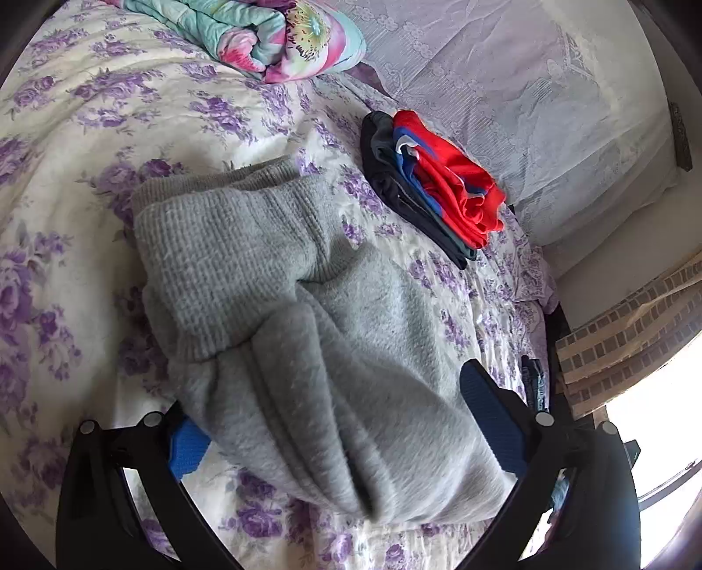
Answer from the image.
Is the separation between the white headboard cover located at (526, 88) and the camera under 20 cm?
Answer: no
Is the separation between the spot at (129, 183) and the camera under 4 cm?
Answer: no
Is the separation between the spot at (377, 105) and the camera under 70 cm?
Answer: yes
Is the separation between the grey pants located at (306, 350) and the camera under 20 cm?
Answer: yes
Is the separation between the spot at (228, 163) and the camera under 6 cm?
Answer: no
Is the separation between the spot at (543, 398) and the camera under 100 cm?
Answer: yes
